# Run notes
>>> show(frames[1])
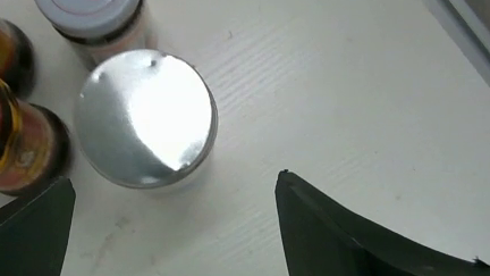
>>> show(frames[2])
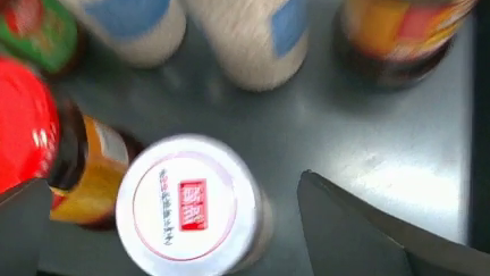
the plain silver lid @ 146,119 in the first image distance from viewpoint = 0.187 m
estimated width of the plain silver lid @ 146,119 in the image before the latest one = 0.060 m
